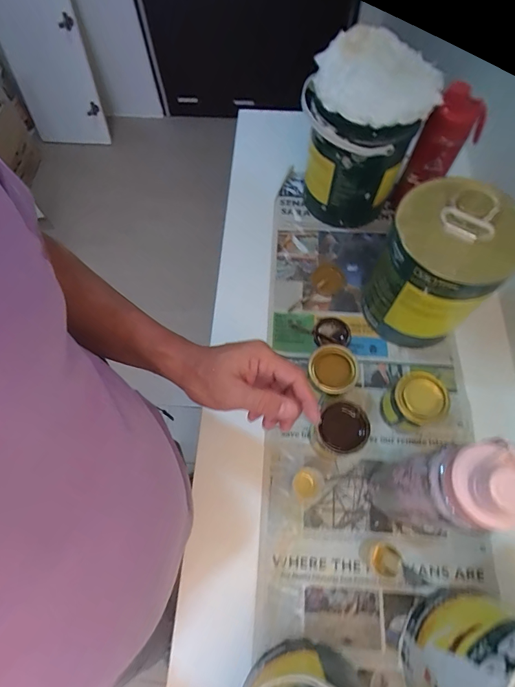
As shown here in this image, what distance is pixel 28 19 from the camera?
132.3 centimetres

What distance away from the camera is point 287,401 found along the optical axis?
0.34 metres

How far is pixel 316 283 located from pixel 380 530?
38.8cm

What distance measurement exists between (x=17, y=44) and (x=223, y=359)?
69.90 inches

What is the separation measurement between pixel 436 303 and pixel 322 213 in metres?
0.29

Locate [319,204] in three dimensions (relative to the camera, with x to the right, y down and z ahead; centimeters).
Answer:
(11.2, -24.9, 65.9)

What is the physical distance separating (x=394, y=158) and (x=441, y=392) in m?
0.34

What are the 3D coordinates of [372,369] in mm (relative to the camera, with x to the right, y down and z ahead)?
(185, 42, 591)

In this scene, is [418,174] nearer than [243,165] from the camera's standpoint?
Yes

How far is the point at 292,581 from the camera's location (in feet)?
1.58

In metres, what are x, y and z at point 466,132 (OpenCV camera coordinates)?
(0.313, -0.315, 0.550)

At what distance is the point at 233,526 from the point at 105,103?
6.165ft

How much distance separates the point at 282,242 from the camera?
0.68m

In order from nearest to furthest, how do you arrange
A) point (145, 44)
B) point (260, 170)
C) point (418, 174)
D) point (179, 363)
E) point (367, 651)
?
point (179, 363), point (367, 651), point (418, 174), point (260, 170), point (145, 44)

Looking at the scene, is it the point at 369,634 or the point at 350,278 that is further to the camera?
the point at 350,278

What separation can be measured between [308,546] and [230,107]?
1.46 meters

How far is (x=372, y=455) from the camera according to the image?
54.3 centimetres

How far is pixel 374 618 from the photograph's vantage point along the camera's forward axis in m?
0.46

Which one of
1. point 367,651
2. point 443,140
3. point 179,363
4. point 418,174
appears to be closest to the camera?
point 179,363

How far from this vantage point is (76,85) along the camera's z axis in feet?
4.77

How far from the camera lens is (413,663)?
0.42 meters

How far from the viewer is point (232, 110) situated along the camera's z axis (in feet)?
4.48

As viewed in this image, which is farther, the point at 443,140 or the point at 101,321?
the point at 443,140
